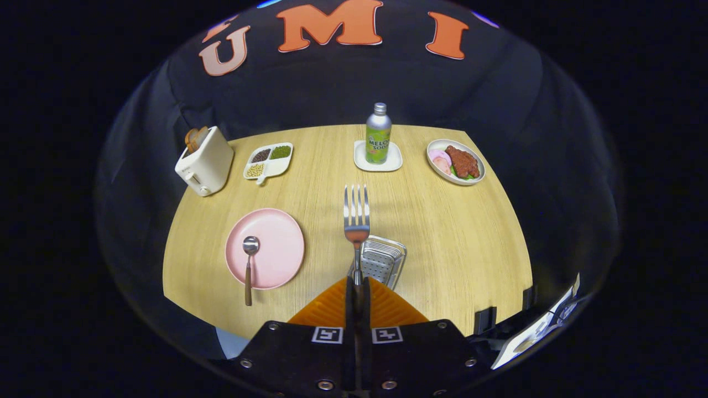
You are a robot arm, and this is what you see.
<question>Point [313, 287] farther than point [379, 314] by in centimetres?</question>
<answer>It's 22.7 cm farther away.</answer>
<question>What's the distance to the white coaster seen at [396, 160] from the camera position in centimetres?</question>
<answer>Close to 48.5 cm.</answer>
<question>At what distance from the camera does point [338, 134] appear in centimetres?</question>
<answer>57.9 cm from the camera.</answer>
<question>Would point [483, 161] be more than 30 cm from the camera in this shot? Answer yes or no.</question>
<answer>yes</answer>
